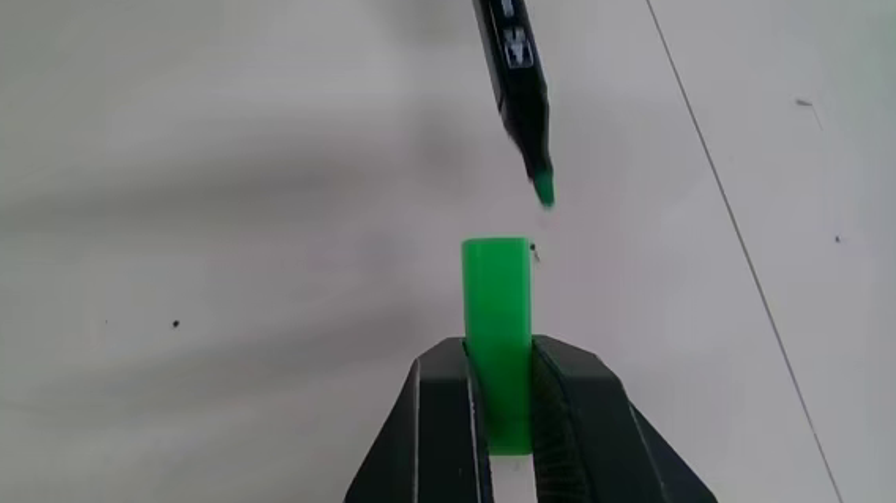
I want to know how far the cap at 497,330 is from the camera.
The distance from the camera to the cap at 497,330 is 9.4 cm.

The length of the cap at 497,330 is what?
In the real world, the longest dimension of the cap at 497,330 is about 3.3 cm.

